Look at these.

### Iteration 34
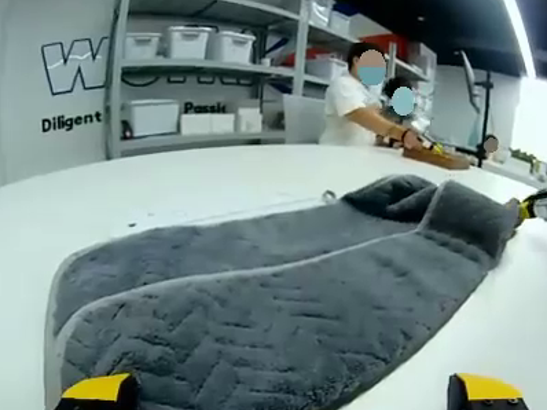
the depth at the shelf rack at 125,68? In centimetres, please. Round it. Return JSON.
{"value_cm": 168}

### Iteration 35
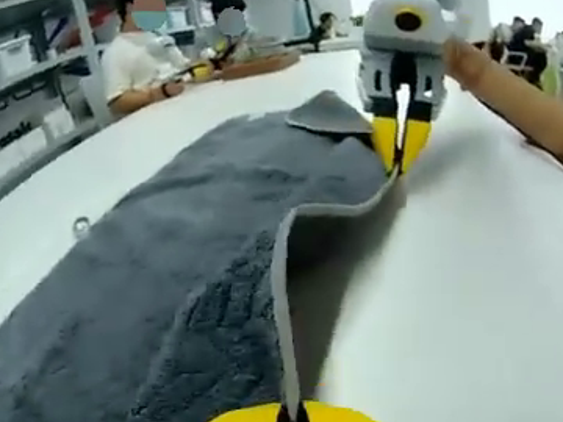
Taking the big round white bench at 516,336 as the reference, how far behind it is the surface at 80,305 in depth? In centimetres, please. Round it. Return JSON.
{"value_cm": 8}
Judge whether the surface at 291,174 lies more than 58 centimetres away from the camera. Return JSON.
{"value": false}
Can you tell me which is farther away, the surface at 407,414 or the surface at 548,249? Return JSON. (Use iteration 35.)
{"value": "surface at 548,249"}
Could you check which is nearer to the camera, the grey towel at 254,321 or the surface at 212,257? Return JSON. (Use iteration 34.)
{"value": "grey towel at 254,321"}
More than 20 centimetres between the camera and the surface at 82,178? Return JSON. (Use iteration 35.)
{"value": true}
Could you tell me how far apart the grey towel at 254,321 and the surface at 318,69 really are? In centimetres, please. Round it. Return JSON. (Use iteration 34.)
{"value_cm": 315}
